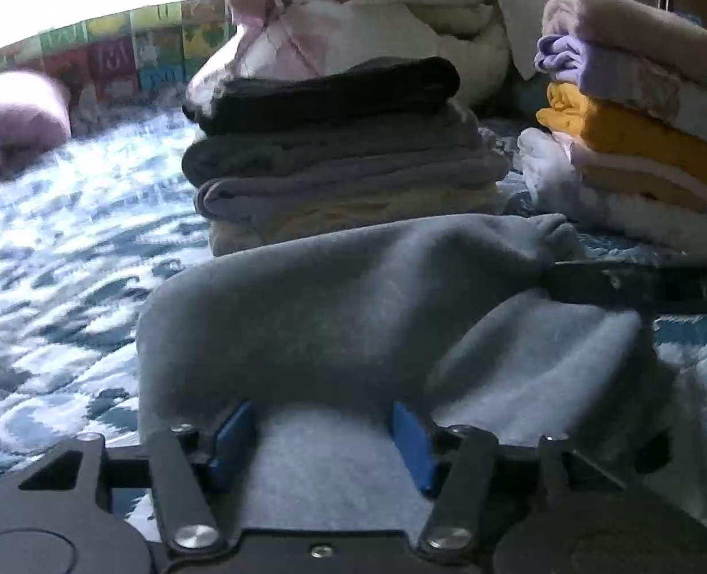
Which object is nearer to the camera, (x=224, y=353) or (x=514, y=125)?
(x=224, y=353)

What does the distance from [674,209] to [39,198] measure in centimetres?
81.7

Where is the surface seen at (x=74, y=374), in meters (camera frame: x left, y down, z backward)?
(0.153, 0.047, -0.196)

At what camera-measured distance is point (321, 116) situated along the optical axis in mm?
311

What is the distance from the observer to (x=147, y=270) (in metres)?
0.290

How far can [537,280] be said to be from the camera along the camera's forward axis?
18.4 cm

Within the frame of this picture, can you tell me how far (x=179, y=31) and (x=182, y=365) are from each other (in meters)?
1.521

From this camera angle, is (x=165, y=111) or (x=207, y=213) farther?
(x=165, y=111)

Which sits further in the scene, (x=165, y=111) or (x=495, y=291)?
(x=165, y=111)

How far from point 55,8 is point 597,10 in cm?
162.2

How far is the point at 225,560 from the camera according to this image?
0.052m

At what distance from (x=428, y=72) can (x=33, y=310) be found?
362mm

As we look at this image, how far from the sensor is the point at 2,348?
21.1cm

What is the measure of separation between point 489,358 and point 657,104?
0.292 meters

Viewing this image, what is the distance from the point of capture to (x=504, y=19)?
0.705 meters

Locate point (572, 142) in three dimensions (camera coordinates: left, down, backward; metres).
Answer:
(-0.199, -0.132, -0.336)

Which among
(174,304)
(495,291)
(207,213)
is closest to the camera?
(174,304)

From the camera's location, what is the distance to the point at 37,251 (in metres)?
0.339

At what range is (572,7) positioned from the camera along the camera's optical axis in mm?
263

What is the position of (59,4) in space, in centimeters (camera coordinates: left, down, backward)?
(99.9, -103.0, -98.5)

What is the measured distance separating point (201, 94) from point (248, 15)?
53.0cm

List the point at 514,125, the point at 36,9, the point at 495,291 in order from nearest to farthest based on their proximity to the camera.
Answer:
the point at 495,291 < the point at 514,125 < the point at 36,9

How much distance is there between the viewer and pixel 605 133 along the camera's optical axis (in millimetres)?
305
